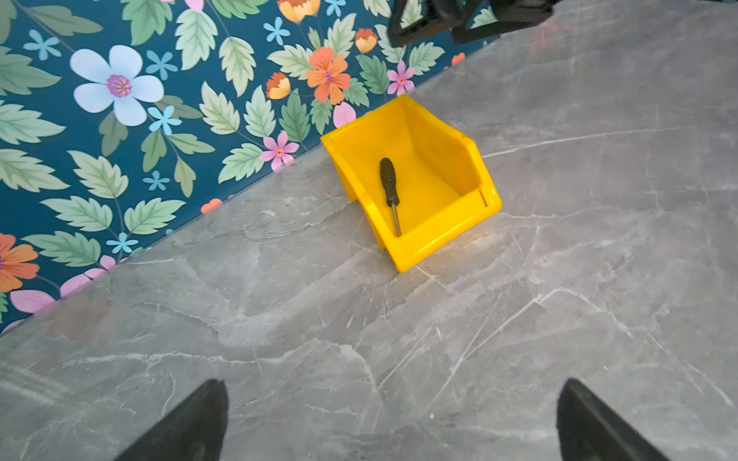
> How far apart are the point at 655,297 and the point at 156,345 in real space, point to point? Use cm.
~48.7cm
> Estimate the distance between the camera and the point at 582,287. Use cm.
~28.1cm
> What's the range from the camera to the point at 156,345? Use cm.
~39.8cm
